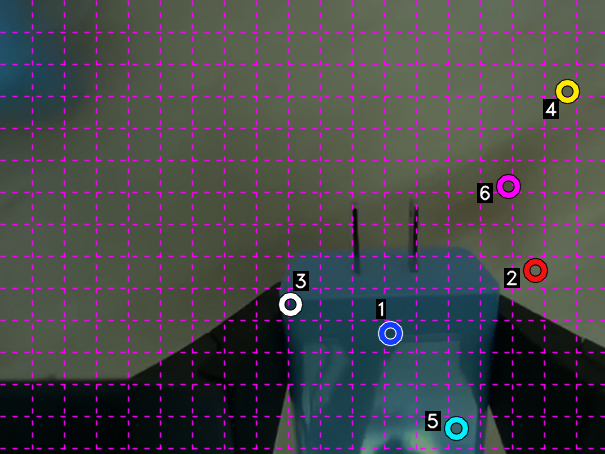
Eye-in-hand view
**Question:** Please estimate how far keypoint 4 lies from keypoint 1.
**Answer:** About 120 millimetres.

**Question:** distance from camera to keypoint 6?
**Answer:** About 141 millimetres.

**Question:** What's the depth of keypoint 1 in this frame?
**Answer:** About 81 millimetres.

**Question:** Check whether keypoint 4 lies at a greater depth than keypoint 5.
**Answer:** Yes.

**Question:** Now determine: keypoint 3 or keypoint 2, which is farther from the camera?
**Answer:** Keypoint 2.

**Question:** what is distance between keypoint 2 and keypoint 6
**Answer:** About 37 millimetres.

